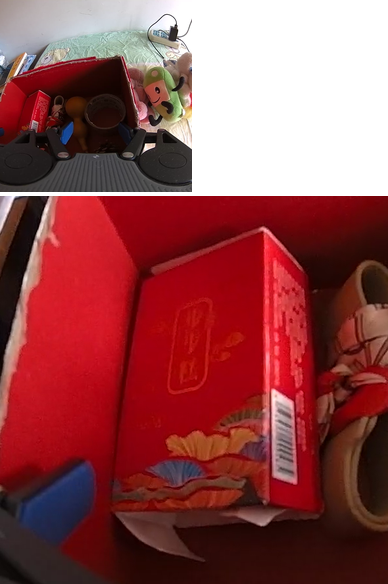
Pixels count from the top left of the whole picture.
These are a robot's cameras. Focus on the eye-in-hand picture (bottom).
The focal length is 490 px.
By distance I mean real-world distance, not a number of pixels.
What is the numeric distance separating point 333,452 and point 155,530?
90 millimetres

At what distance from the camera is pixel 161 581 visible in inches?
9.09

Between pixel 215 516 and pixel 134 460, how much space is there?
45 millimetres

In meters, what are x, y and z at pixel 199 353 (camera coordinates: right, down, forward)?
(0.002, -0.016, 0.221)

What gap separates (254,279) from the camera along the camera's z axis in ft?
0.71

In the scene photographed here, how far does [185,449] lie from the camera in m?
0.21

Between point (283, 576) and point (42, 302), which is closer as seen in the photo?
point (42, 302)

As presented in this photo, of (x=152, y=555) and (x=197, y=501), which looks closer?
(x=197, y=501)

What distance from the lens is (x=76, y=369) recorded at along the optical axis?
0.20 metres

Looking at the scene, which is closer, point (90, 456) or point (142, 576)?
point (90, 456)

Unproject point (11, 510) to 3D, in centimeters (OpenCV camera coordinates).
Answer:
(-4.1, 2.7, 10.2)

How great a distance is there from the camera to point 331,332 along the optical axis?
9.49 inches

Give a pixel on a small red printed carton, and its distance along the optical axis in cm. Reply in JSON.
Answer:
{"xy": [215, 381], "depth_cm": 20.9}

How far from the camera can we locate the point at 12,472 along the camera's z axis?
0.15m

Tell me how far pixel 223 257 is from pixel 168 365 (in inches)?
2.36

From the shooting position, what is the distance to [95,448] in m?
0.21

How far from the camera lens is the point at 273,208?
0.23 m

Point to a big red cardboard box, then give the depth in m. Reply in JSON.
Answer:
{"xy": [83, 224], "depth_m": 0.210}

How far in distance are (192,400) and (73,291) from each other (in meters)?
0.07
